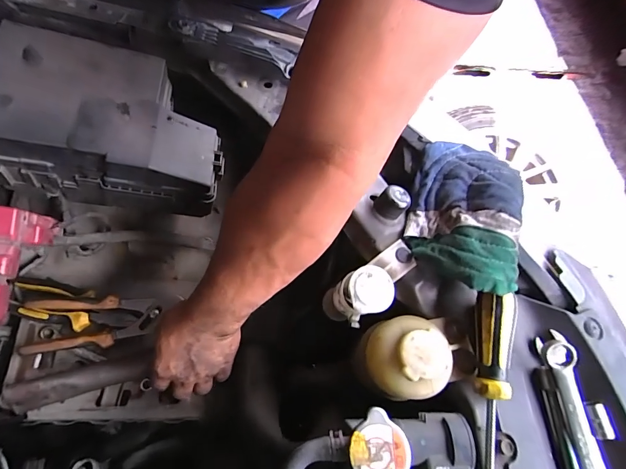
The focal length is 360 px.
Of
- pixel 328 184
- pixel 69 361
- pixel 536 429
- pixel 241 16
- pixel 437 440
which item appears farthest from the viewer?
pixel 69 361

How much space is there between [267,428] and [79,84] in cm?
40.2

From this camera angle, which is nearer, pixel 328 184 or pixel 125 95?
pixel 328 184

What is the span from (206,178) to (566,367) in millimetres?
386

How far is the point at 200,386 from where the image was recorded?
1.367 feet

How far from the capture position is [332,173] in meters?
0.25

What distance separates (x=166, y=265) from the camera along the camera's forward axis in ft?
1.69

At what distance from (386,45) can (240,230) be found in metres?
0.18

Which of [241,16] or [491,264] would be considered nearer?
[491,264]

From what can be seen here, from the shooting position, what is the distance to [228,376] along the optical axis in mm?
443

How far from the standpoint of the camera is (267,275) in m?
0.32

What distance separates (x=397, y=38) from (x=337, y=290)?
0.23 m

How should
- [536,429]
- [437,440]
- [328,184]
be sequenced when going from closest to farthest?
[328,184] → [437,440] → [536,429]

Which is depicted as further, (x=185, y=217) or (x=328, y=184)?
(x=185, y=217)

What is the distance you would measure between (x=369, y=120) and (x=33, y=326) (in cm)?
51.4

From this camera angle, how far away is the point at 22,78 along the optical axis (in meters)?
0.32

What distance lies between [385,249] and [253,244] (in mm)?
142

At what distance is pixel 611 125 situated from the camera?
5.987ft

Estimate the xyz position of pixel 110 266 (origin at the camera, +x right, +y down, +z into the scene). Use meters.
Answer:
(-0.293, 0.045, 0.511)

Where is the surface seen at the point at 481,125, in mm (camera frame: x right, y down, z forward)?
(674, -437, 1493)

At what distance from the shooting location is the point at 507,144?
1.53 m

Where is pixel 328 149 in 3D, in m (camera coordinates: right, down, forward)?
(0.010, -0.057, 0.243)

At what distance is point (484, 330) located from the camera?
34.0cm
